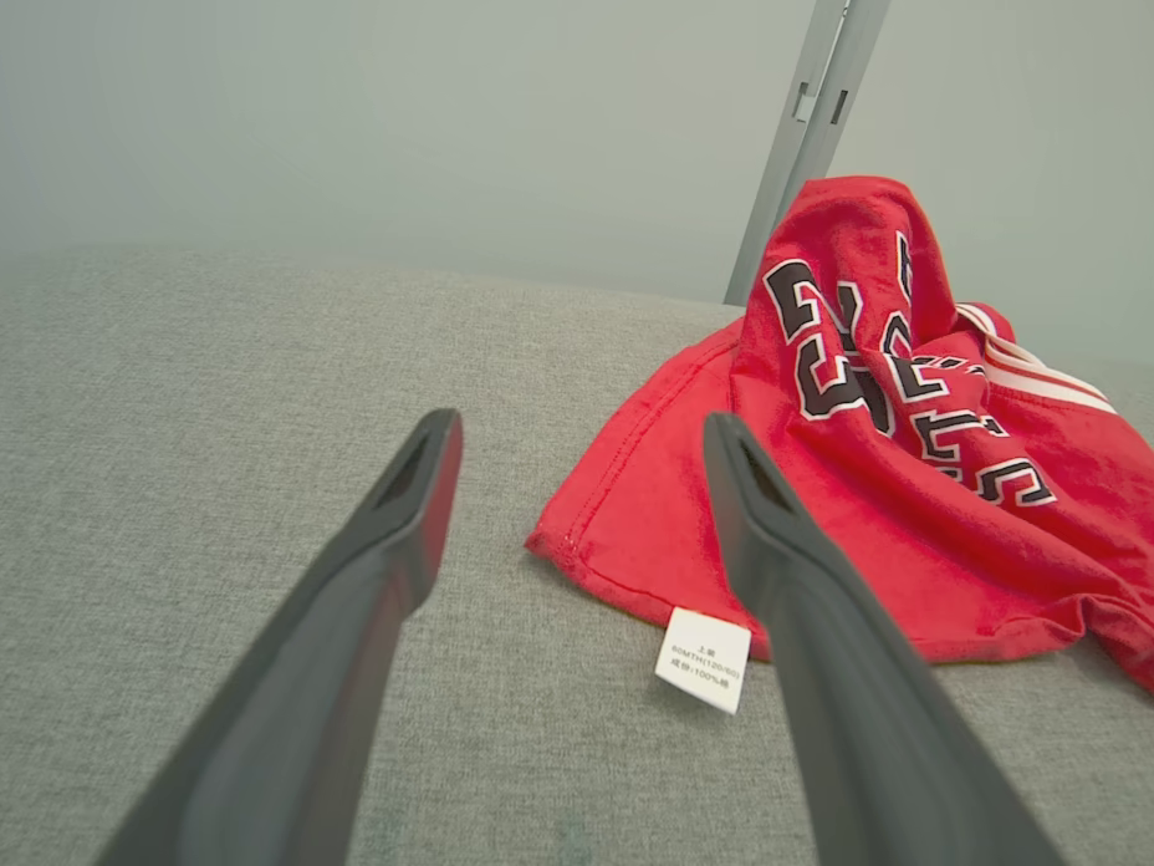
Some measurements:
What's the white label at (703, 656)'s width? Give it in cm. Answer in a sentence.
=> Side to side, the width of the white label at (703, 656) is about 2.6 cm.
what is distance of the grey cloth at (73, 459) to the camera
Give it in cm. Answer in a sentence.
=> In camera coordinates, the grey cloth at (73, 459) has a depth of 23.4 cm.
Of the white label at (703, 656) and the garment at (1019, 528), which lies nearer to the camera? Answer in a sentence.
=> Checking the white label at (703, 656) against the garment at (1019, 528), the one with less depth is the white label.
